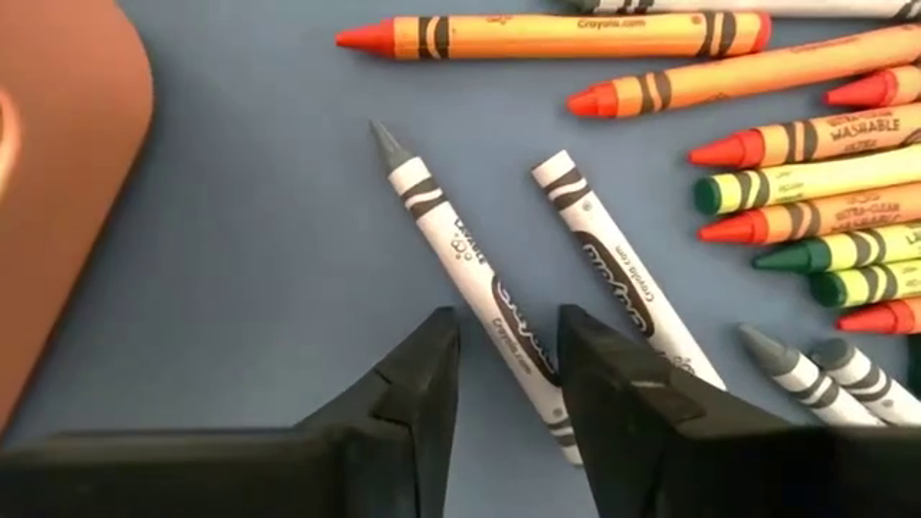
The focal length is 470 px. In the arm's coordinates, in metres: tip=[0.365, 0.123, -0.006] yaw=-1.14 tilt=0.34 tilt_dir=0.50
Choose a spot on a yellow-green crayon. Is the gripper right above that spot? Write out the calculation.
Yellow-green crayon: pixel (878, 282)
Going straight down, the gripper lands at: (507, 336)
Offset right in the picture ≈ 0.081 m
Offset up in the picture ≈ 0.012 m
Picture right, in the arm's axes = (cos(yaw), sin(yaw)) = (cos(-1.14), sin(-1.14)) = (0.418, -0.909)
Picture up, in the arm's axes = (-sin(yaw), cos(yaw)) = (0.909, 0.418)
Move = offset right × picture right + offset up × picture up = 0.081 × (0.418, -0.909) + 0.012 × (0.909, 0.418) = (0.045, -0.069) m
Goal = tip + move = (0.365, 0.123) + (0.045, -0.069) = (0.410, 0.054) m
Length of the move = √(0.045² + (-0.069)²) = 0.082 m
Lined up (within 0.02 m)? 0.082 ≥ 0.02, so no
